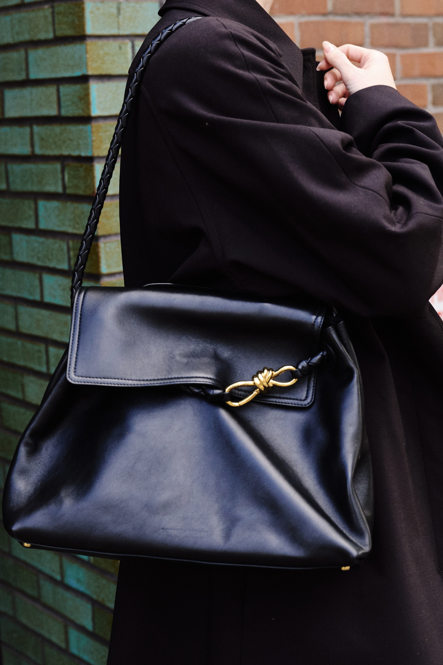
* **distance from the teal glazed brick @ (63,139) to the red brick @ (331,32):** 0.6 meters
